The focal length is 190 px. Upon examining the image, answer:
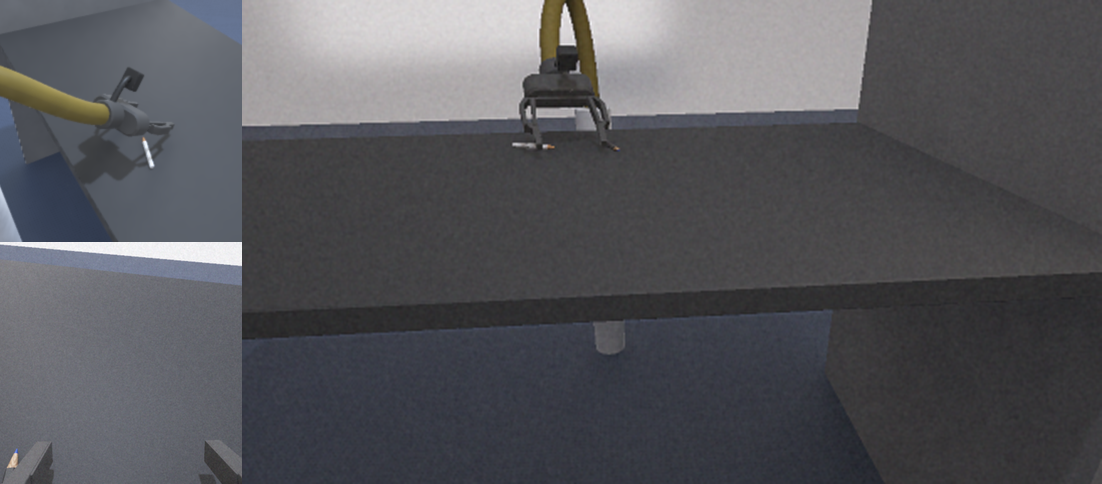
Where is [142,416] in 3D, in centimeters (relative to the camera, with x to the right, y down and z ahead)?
(2.0, 4.9, 18.0)

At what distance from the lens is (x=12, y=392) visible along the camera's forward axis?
0.622ft

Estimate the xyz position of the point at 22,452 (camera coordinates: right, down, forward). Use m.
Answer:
(-0.076, 0.069, 0.145)

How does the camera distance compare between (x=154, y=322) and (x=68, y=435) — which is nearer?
(x=68, y=435)

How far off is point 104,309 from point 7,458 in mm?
275

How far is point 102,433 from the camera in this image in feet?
0.54

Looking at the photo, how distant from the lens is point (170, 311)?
1.180 feet

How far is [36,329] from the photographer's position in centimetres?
28.5

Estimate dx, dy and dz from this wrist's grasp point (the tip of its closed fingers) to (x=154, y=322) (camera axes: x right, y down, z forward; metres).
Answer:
(0.049, -0.127, 0.191)

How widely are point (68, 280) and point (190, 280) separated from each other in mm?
309

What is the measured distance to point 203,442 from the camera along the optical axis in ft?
0.54

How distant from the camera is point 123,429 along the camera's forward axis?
0.551 feet

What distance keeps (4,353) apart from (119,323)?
6.78 inches

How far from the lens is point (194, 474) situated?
0.14 meters

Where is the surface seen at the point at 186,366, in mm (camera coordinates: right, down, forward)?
(78, 4, 240)

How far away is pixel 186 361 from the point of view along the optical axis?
24.7 centimetres

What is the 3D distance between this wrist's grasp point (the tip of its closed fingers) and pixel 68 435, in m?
0.06

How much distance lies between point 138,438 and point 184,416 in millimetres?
50

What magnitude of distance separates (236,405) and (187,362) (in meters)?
0.07

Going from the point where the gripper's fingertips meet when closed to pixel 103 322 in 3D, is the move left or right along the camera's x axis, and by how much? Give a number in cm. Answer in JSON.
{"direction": "left", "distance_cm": 3.3}

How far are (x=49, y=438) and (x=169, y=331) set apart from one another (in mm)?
226

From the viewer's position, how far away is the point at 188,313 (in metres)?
0.36

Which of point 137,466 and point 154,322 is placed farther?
point 154,322
